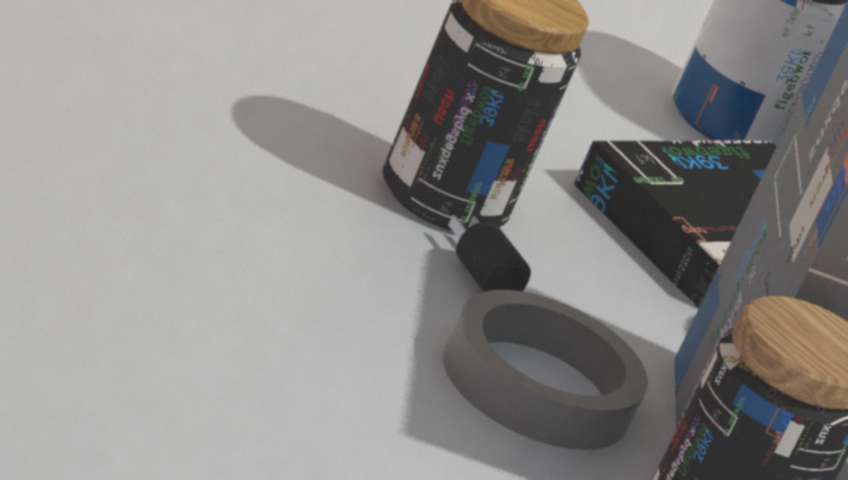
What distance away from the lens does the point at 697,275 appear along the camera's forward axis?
1.646 meters

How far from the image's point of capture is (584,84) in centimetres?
184.6

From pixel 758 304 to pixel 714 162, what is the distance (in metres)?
0.404

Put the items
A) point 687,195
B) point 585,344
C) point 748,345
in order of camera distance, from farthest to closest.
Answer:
point 687,195 → point 585,344 → point 748,345

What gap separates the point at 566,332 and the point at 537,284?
0.072 metres

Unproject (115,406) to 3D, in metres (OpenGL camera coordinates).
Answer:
(-0.137, -0.074, -1.359)

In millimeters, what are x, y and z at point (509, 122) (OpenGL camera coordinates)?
(44, 61, -1584)

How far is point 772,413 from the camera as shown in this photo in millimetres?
1315

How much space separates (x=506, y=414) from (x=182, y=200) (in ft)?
0.676

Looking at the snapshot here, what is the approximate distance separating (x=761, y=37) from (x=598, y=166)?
163 millimetres

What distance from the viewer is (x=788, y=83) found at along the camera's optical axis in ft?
5.968

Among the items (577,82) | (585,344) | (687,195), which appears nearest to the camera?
(585,344)

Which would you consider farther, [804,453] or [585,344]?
[585,344]

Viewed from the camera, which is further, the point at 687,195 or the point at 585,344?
the point at 687,195

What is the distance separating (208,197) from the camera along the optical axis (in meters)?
1.554

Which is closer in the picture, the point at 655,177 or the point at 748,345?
the point at 748,345

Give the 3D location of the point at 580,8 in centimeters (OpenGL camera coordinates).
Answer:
(8.2, 12.1, -159.9)

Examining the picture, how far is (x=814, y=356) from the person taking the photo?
52.01 inches

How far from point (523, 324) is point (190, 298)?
178 mm

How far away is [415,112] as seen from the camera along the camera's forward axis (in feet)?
5.270

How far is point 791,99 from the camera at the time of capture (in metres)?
1.828

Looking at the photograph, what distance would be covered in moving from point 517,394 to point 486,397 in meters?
0.017

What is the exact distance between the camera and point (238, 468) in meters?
1.353
